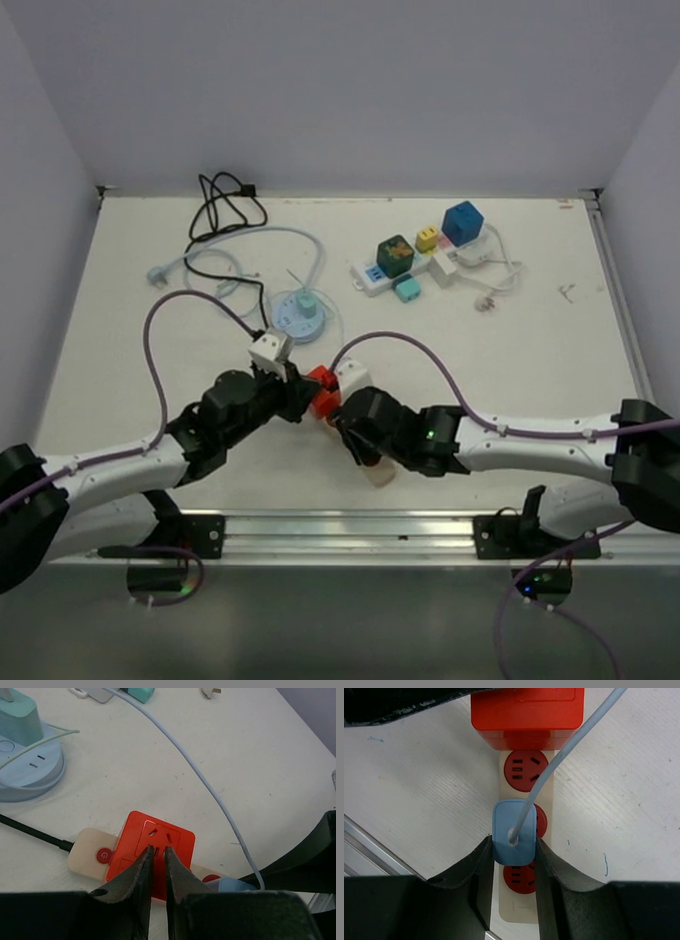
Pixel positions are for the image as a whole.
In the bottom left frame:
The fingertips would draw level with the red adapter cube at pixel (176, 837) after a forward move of 0.6 inches.
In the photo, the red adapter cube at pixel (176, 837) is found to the right of the gripper.
